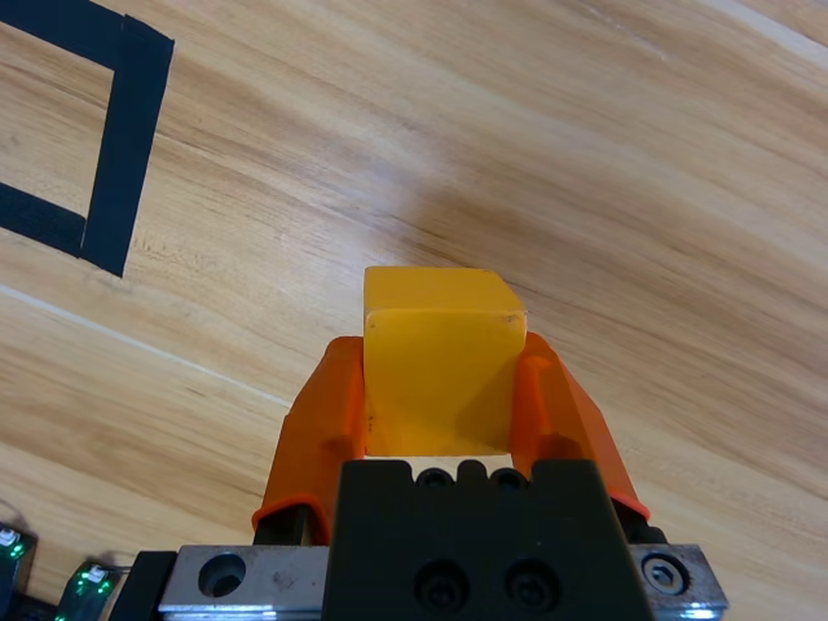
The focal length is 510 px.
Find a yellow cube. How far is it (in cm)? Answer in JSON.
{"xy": [444, 326], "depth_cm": 12.2}
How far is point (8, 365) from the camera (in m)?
0.247
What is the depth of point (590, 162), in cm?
19.4
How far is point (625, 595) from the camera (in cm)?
6.2
